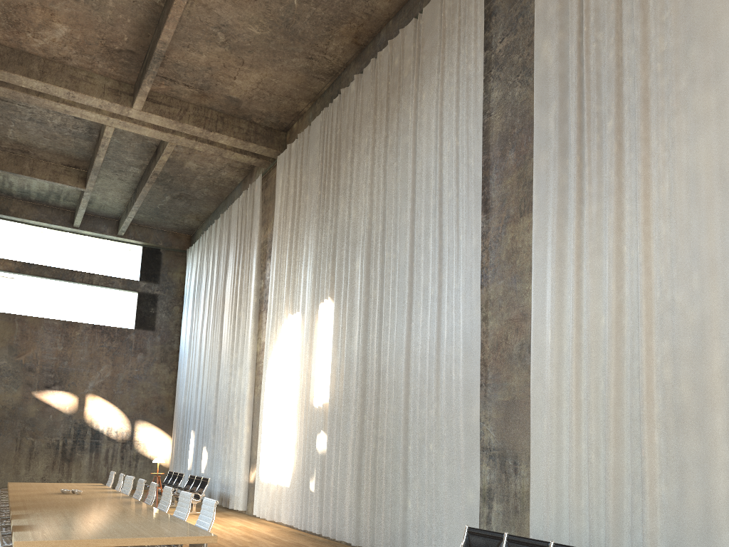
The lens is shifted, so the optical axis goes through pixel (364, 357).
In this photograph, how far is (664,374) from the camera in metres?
5.63

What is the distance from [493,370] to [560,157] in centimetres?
262

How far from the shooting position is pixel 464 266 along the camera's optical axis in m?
8.36

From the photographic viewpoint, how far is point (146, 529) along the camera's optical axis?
580 centimetres

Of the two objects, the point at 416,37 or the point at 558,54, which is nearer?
the point at 558,54

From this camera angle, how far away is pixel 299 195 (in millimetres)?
13843

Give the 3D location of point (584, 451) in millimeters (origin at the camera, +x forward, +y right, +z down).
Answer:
(6326, 2228, 941)

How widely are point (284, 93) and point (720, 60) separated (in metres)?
10.2

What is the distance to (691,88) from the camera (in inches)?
224

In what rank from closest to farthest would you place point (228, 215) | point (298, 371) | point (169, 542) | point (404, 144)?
point (169, 542) → point (404, 144) → point (298, 371) → point (228, 215)

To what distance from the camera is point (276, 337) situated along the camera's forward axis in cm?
1413

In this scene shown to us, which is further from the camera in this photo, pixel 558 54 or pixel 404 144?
pixel 404 144

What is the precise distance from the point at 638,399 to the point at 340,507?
5.95 metres

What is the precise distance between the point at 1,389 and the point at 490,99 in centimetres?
1825

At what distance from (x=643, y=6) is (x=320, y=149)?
25.9 ft

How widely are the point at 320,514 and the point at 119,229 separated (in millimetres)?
14750

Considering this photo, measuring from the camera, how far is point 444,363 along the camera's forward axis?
8.48 meters

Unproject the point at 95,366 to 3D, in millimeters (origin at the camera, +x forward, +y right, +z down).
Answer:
(21576, -9268, 286)

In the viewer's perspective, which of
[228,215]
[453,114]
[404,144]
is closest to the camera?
[453,114]

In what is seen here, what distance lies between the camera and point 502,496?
7486 mm

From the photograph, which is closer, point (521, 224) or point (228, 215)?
point (521, 224)

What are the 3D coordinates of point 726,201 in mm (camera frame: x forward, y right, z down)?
(5301, 3067, -1323)

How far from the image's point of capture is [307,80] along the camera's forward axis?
43.7ft
